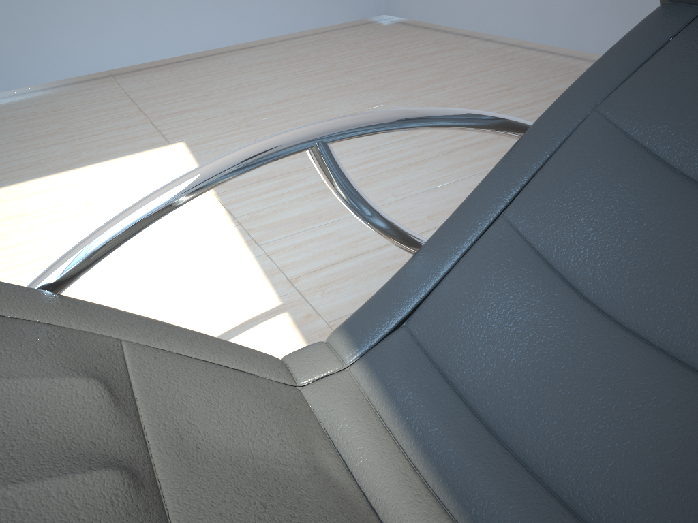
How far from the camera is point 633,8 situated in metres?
3.06

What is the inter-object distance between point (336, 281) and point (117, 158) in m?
1.61

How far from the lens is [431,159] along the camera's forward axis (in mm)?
2395

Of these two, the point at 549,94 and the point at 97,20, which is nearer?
the point at 549,94

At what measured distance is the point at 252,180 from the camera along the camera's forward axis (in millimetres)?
2402

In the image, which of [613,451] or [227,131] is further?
[227,131]

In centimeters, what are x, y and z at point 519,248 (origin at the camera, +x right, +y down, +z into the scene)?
(23, -2, 80)

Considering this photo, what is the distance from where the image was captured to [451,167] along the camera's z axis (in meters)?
2.31

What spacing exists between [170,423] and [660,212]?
61cm

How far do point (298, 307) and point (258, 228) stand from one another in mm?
513

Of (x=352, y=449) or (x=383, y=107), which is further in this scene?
(x=383, y=107)

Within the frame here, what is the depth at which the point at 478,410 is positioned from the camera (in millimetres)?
733

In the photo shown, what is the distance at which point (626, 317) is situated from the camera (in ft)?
2.29

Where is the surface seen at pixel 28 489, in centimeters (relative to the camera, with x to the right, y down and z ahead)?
(-23, 16, 43)

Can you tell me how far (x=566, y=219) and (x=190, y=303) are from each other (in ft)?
3.83

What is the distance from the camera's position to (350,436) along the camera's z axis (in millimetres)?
742

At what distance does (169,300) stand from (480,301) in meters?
1.15

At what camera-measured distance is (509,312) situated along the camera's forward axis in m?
0.76

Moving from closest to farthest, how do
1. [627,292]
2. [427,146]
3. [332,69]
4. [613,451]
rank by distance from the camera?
1. [613,451]
2. [627,292]
3. [427,146]
4. [332,69]

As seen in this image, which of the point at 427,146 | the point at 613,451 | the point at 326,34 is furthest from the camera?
the point at 326,34

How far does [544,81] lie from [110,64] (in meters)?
3.03

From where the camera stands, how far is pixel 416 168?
7.66ft

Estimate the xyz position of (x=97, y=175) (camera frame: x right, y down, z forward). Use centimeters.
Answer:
(-110, -38, 264)
